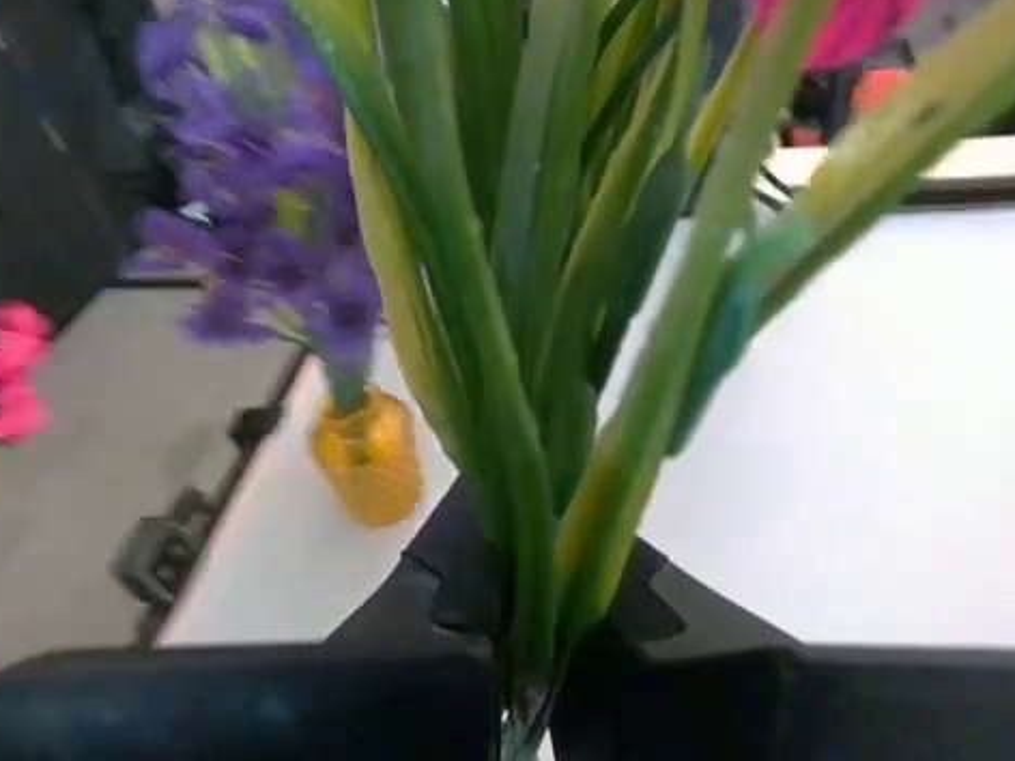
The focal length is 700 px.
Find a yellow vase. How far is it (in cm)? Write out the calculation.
Location: (366, 439)
Edge pixels: (324, 475), (414, 444)
Size in the image = √((414 − 324)² + (475 − 444)²) = 95 px
Actual size ≈ 6.6 cm
Depth = focal length × actual size ÷ size in the image = 700 × 6.6 ÷ 95 = 48.6 cm
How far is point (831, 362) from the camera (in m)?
0.548
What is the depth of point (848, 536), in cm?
43.9
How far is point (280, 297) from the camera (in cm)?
24.5
